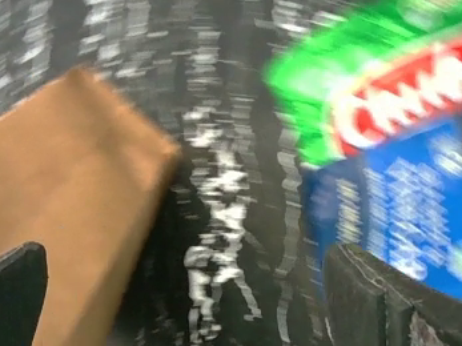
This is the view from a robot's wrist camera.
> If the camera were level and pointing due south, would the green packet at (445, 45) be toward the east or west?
west
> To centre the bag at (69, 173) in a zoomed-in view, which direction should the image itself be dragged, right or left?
right
